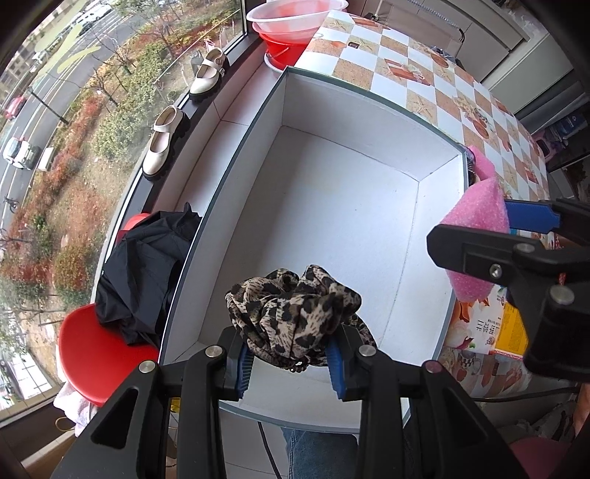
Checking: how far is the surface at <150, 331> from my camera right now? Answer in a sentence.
From where the picture was taken, the surface at <150, 331> is about 38.1 cm away.
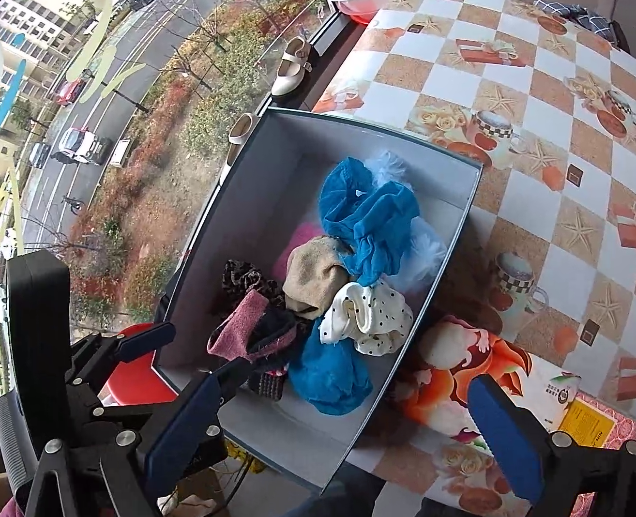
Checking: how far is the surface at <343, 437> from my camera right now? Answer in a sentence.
From where the picture was taken, the surface at <343, 437> is about 27.1 cm away.
